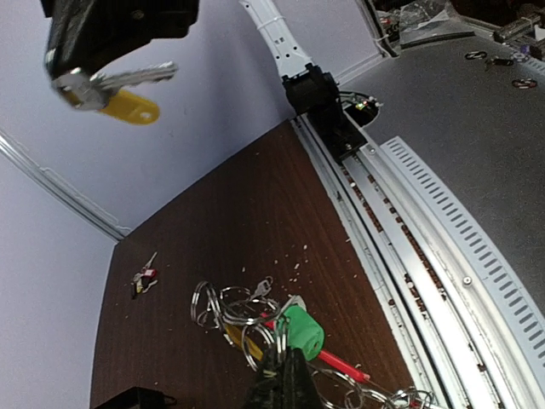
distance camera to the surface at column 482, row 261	27 centimeters
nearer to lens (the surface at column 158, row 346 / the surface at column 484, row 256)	The surface at column 484, row 256
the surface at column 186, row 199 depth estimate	74 centimeters
